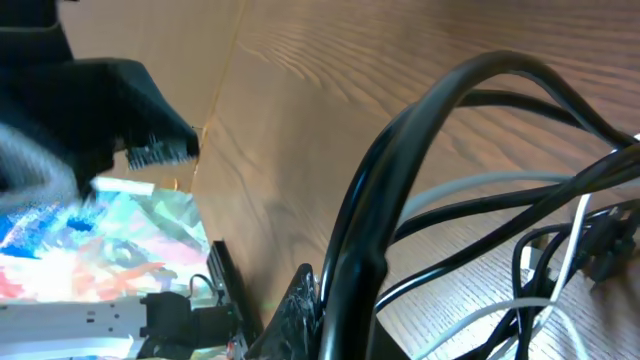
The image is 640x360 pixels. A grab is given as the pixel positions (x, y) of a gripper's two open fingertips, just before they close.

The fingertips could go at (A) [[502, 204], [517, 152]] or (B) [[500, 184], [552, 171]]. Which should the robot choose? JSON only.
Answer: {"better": "A", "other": "too_narrow"}

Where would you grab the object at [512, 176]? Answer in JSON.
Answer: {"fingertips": [[515, 161], [520, 193]]}

